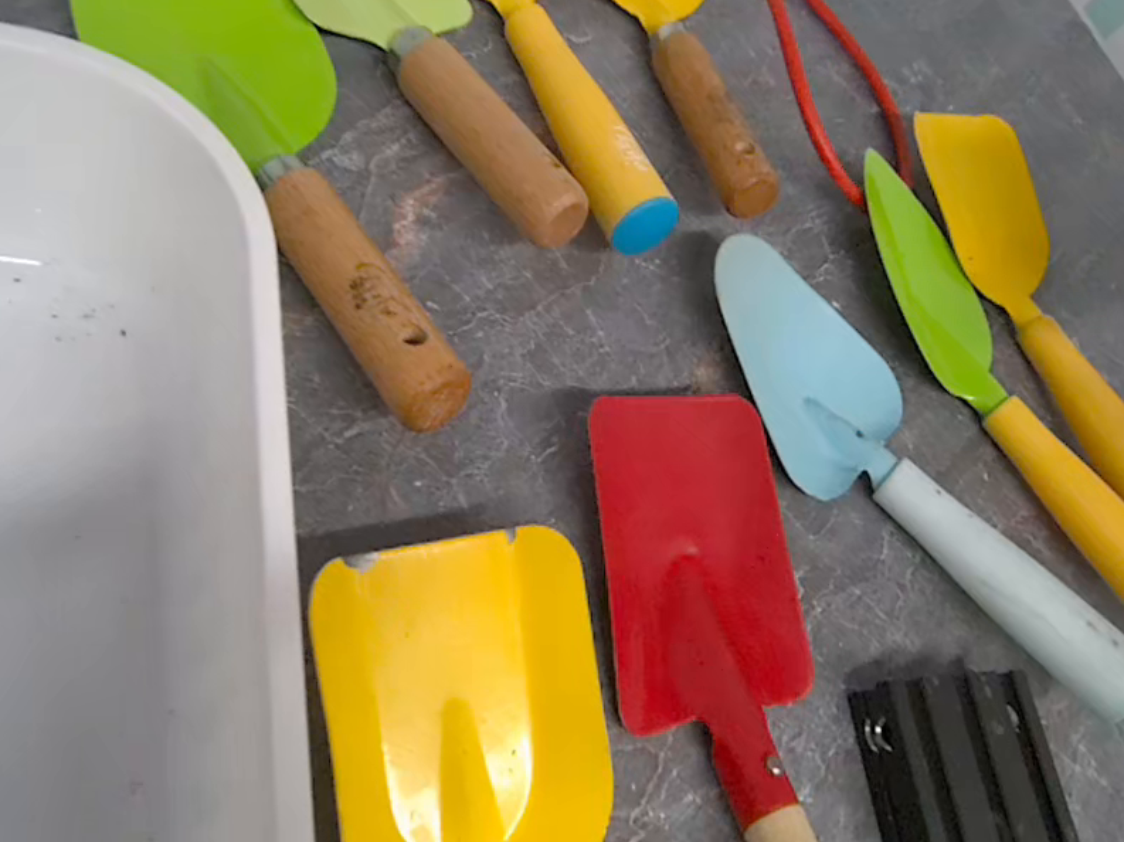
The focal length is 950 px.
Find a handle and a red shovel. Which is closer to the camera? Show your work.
Handle: pixel (404, 355), depth ≈ 24.2 cm
Red shovel: pixel (707, 621), depth ≈ 27.8 cm
Compare the depths: 24.2 < 27.8
Closer: handle
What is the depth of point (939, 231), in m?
0.421
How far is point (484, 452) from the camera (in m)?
0.279
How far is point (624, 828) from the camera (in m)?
0.247
